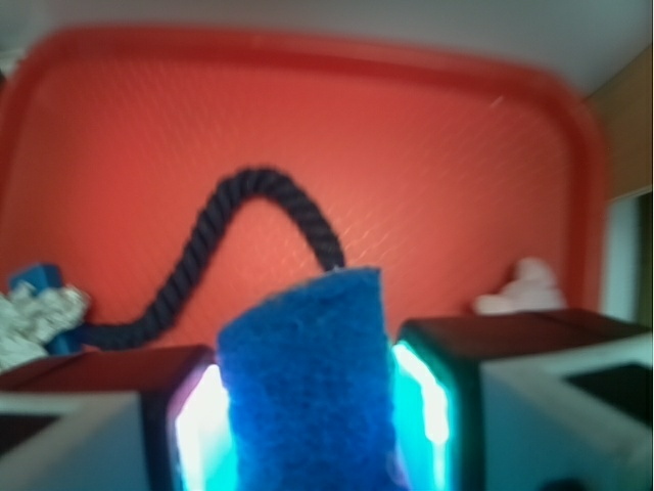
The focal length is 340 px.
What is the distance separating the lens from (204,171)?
0.696 ft

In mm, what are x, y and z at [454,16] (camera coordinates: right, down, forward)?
(91, -148, 201)

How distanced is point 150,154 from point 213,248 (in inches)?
2.99

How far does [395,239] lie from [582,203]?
118 mm

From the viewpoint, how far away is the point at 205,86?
0.718 ft

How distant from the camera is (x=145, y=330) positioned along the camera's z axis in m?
0.19

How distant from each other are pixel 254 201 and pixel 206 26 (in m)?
0.13

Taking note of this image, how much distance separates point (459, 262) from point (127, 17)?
278mm

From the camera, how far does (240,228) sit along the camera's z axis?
0.21 metres

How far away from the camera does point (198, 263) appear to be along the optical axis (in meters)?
0.19

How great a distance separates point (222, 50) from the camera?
215 mm

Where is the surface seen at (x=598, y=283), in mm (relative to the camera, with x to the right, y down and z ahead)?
(169, 20, 185)

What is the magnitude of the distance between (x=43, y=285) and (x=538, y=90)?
329 mm

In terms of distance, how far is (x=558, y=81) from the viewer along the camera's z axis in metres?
0.20

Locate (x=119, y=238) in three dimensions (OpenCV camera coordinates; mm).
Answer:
(-121, -7, 210)

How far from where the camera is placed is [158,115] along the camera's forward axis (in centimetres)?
21.8

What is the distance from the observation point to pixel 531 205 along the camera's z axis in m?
0.20
